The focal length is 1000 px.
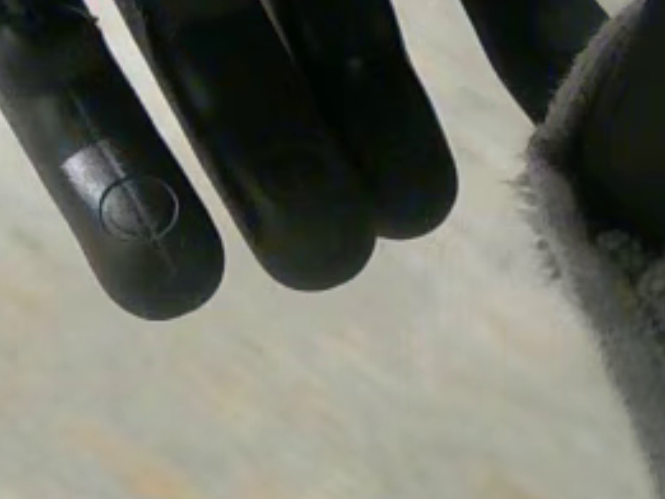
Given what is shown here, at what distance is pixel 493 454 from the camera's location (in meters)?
0.532

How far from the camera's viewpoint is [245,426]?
1.871ft

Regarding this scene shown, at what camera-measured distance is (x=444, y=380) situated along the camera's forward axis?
0.547m

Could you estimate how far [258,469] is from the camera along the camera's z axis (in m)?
0.563

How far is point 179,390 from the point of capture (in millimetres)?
585

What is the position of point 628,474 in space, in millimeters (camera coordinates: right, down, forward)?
(156, 119, 512)

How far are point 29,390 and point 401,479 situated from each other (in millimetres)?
231

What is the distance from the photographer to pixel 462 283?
55.5 centimetres

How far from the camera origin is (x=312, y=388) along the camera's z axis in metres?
0.565

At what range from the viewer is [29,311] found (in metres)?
0.620

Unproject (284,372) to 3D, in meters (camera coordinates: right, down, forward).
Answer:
(-0.027, 0.071, 0.571)

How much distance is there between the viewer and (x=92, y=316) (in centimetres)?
60.8

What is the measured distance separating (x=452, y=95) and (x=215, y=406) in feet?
0.736

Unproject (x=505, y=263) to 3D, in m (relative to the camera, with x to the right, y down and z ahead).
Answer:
(0.097, 0.008, 0.551)
